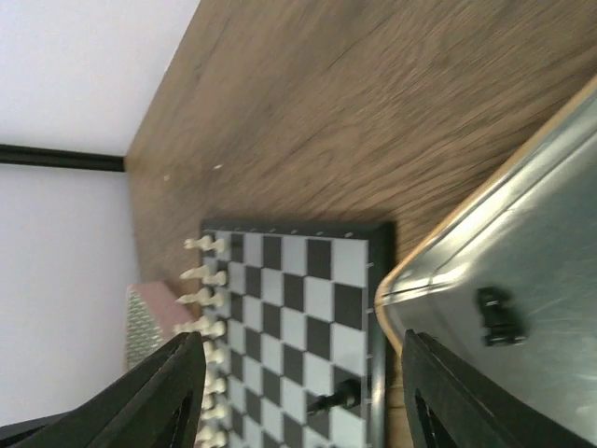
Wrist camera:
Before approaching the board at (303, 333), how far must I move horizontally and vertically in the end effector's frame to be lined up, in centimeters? right by 0.2 cm / down by 14.0 cm
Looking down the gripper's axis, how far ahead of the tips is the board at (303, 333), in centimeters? ~16.5 cm
